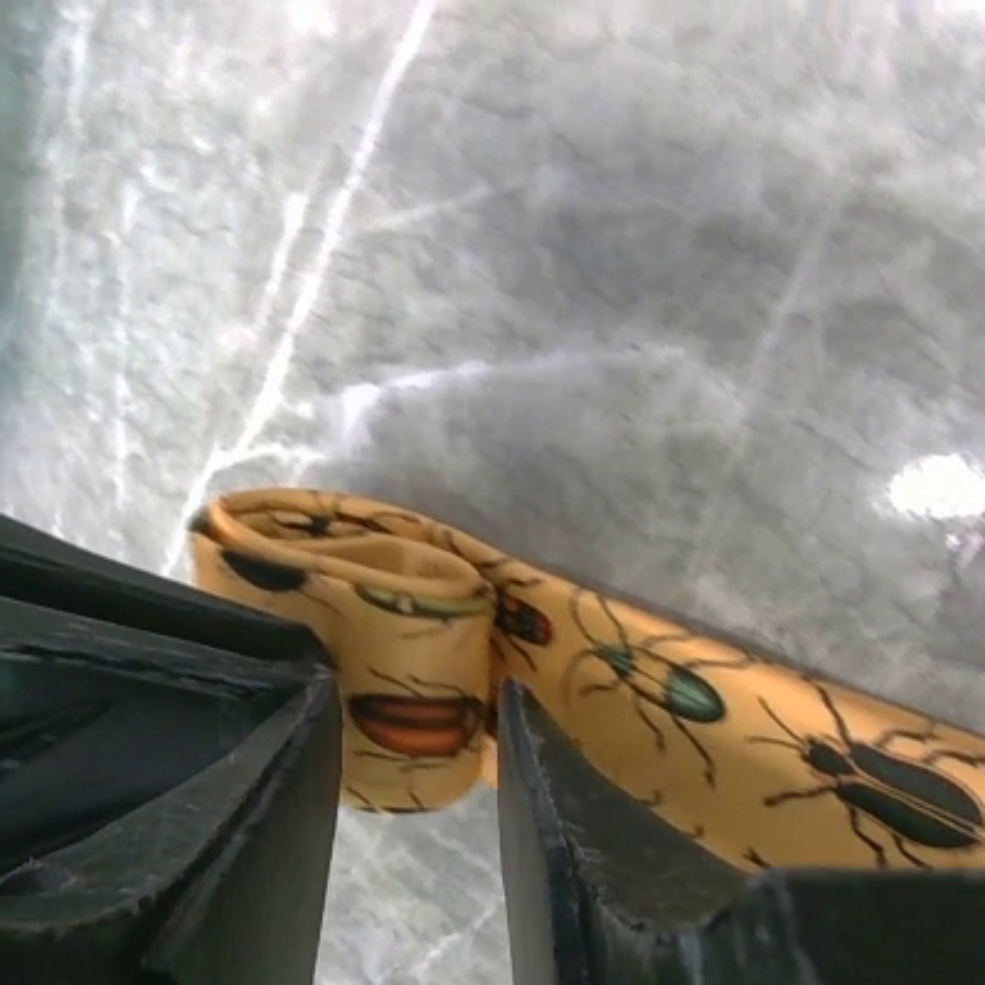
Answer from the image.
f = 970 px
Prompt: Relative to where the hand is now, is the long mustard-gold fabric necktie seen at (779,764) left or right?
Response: Right.

